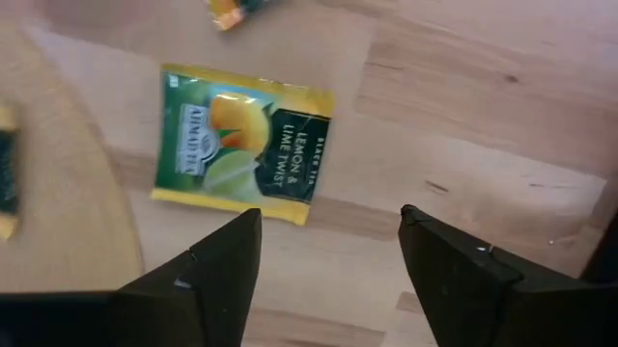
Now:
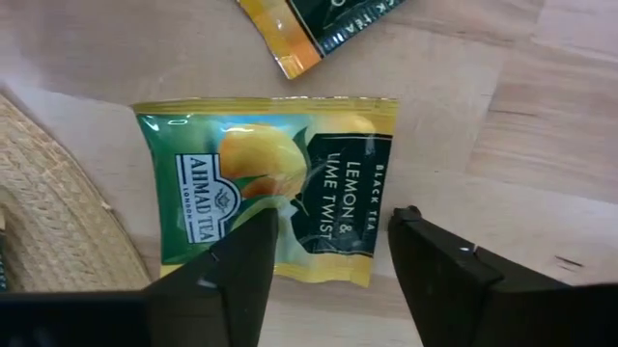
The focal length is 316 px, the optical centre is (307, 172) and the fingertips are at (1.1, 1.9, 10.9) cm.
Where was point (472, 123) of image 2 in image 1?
[356, 73]
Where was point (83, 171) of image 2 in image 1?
[76, 92]
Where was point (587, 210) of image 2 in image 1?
[446, 145]
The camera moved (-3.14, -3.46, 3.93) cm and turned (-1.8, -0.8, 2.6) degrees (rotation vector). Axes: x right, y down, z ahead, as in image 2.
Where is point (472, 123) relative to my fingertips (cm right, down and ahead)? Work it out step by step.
Match in image 1: (356, 73)
Lens distortion: small
Without the rotation = (356, 73) rotated by (1.8, 0.8, -2.6) degrees = (356, 59)
Parallax in x = 356 - 472 = -116 px
Pixels from centre = 356 - 307 = 49 px
Depth = (focal length · move right - pixels from centre · move ahead) / parallax = (316 · (-3.14) - 49 · 3.93) / (-116) = (-992.24 - 192.57) / (-116) = -1184.81 / (-116) = 10.2 cm
Right of the camera = (x - centre x) · depth / focal length = (472 - 307) · 10.2 / 316 = 5.3 cm
Down from the camera = (y - centre y) · depth / focal length = (123 - 172) · 10.2 / 316 = -1.6 cm
Offset = (right, down, depth) - fingertips = (5.3, -1.6, 10.2) - (1.1, 1.9, 10.9) = (4.2, -3.5, -0.7) cm
Would the fingertips close on that exact spot? no
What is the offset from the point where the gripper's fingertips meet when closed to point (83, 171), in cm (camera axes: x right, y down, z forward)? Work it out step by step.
Match in image 1: (76, 92)
Lens distortion: small
Without the rotation = (76, 92) rotated by (1.8, 0.8, -2.6) degrees = (77, 93)
Parallax in y = 93 - 171 = -78 px
Pixels from centre = 93 - 172 = -79 px
Depth = (focal length · move down - pixels from centre · move ahead) / parallax = (316 · (-3.46) - (-79) · 3.93) / (-78) = (-1093.36 - (-310.47)) / (-78) = -782.89 / (-78) = 10.0 cm
Right of the camera = (x - centre x) · depth / focal length = (83 - 307) · 10.0 / 316 = -7.1 cm
Down from the camera = (y - centre y) · depth / focal length = (171 - 172) · 10.0 / 316 = 0.0 cm
Offset = (right, down, depth) - fingertips = (-7.1, 0.0, 10.0) - (1.1, 1.9, 10.9) = (-8.2, -1.9, -0.9) cm
Would the fingertips close on that exact spot? no
